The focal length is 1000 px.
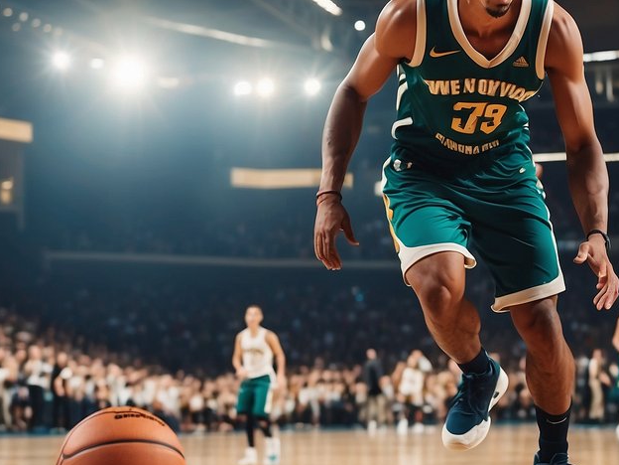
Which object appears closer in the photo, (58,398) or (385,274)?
(58,398)

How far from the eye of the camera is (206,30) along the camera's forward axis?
24.6 metres

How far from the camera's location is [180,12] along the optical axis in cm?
2421

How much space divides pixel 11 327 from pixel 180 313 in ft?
22.8

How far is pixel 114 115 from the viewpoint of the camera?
1304 inches

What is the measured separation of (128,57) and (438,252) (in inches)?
854

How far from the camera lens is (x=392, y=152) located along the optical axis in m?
4.16

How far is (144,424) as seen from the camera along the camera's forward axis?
10.9 feet

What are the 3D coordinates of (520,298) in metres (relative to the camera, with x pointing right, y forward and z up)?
(0.78, 3.72, -0.25)

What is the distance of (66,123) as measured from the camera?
32.4 m

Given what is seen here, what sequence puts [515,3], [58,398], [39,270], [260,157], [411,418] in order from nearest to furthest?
1. [515,3]
2. [58,398]
3. [411,418]
4. [39,270]
5. [260,157]

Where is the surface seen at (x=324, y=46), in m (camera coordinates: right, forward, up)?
(0.34, 22.95, 4.25)

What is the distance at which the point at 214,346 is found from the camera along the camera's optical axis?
2881 cm

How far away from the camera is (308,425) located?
75.7 feet

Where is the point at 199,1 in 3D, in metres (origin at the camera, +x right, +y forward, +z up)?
(-2.61, 23.68, 5.46)

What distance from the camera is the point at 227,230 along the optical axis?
3371 centimetres

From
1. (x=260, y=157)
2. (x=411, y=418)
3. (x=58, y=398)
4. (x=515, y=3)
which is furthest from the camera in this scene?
(x=260, y=157)

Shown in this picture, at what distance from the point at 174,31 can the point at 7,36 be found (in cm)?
510

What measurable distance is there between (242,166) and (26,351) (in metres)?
15.8

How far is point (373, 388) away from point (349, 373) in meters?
3.71

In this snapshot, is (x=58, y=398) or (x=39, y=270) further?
(x=39, y=270)

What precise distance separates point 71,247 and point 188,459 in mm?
22099

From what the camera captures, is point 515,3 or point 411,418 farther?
point 411,418
